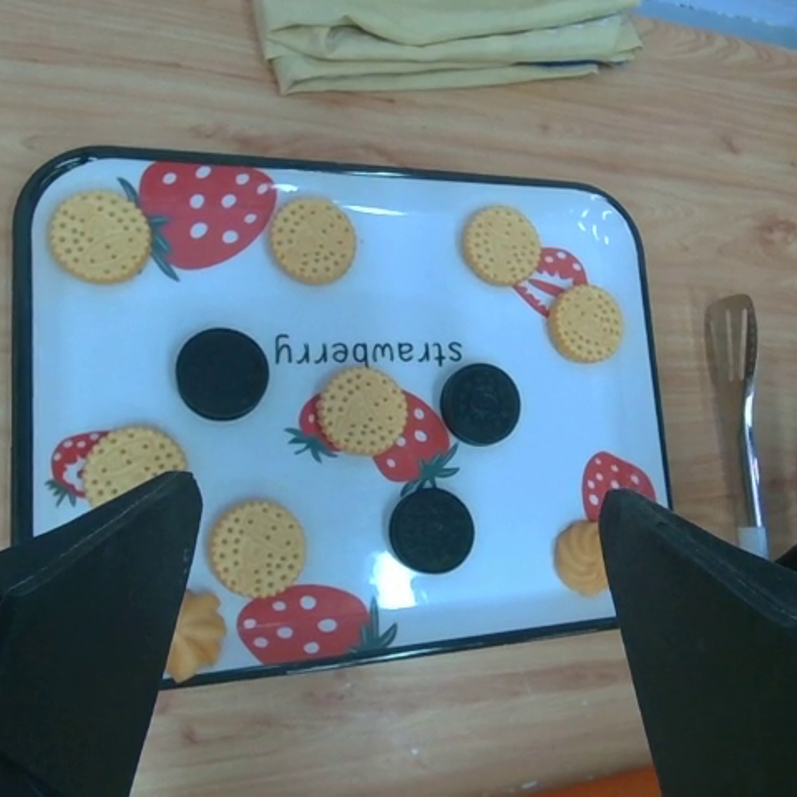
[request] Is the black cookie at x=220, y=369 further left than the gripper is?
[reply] Yes
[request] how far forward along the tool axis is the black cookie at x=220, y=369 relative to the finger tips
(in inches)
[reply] 6.5 inches
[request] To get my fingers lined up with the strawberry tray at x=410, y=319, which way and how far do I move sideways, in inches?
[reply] Right 0.2 inches
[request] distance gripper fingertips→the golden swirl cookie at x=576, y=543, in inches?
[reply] 11.3 inches
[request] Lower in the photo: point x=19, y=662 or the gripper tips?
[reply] Point x=19, y=662
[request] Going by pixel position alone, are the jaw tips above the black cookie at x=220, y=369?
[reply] No
